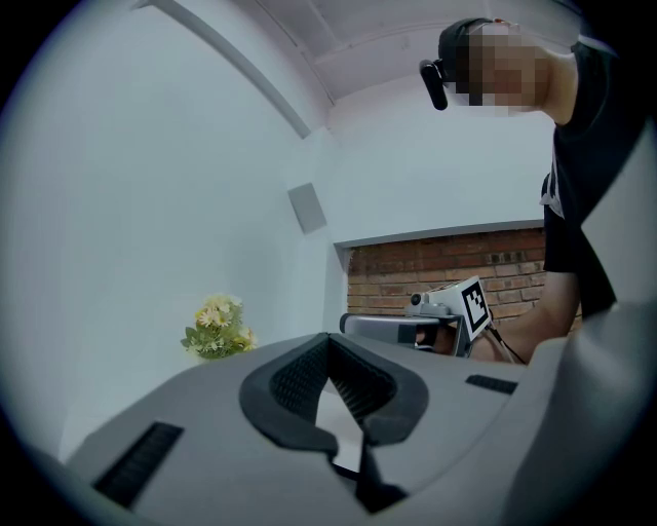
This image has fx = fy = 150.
Question: From the camera's point of view, which is nearer: point (222, 184) or point (260, 136)?
Answer: point (222, 184)

Question: What is the Euclidean distance between point (272, 207) and point (428, 305) in mm? Digits only.
Answer: 664

Question: How much further from the lens than point (250, 274) is point (272, 207) in mm? Digits only.
Answer: 105

Question: So which is further, point (409, 302) or point (428, 305)?
Answer: point (409, 302)

Question: Quick one: depth of point (375, 231) in mm? Digits only.
Answer: 662

Question: how far away is point (260, 136) from point (409, 302)
Answer in mm. Digits only.
Answer: 1035

